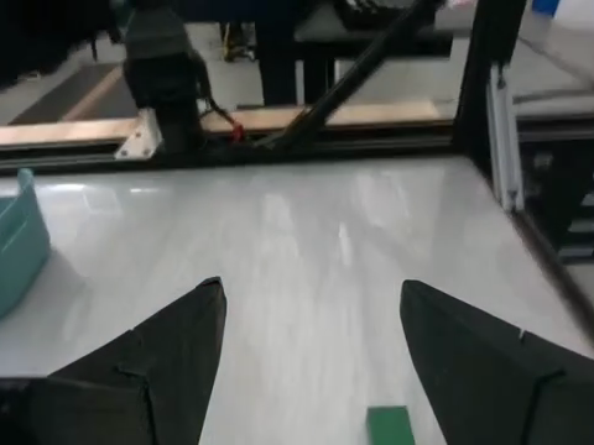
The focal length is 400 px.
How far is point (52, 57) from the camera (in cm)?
17.9
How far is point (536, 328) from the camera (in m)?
0.309
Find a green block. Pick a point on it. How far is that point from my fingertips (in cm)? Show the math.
Where the fingertips would meet: pixel (315, 296), depth ≈ 11.0 cm
Green block: pixel (389, 425), depth ≈ 24.3 cm
Ahead = object depth − fingertip depth = 24.3 − 11.0 = 13.3 cm
Right of the fingertips ≈ 5.7 cm
Down from the fingertips ≈ 10.3 cm
Distance = √(ahead² + right² + down²) = √(13.3² + 5.7² + 10.3²) = 17.8 cm
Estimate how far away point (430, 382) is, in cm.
9.0
